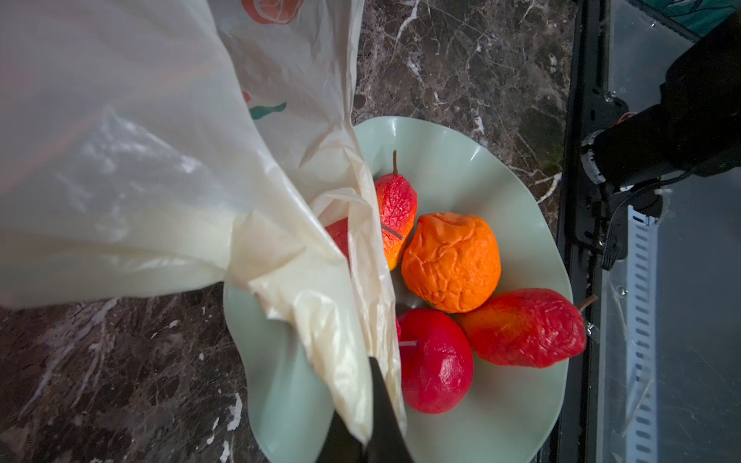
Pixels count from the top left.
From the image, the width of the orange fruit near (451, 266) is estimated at 6.3 cm.
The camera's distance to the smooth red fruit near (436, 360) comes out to 15.8 cm.
